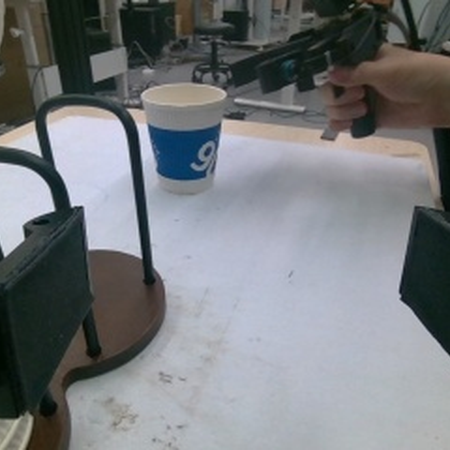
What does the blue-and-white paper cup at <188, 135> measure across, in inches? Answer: Somewhere near 2.5 inches.
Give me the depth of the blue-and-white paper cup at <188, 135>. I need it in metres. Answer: Its depth is about 0.372 metres.
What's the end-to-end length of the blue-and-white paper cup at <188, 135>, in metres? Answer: 0.111 metres end to end.
